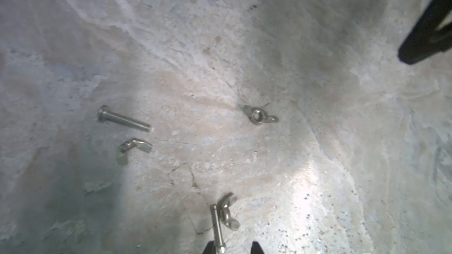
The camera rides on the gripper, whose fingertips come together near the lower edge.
lateral gap from the fingertips to the silver screw at pixel [105, 113]: 10.3 centimeters left.
depth of the silver screw at pixel [105, 113]: 13.6 centimeters.
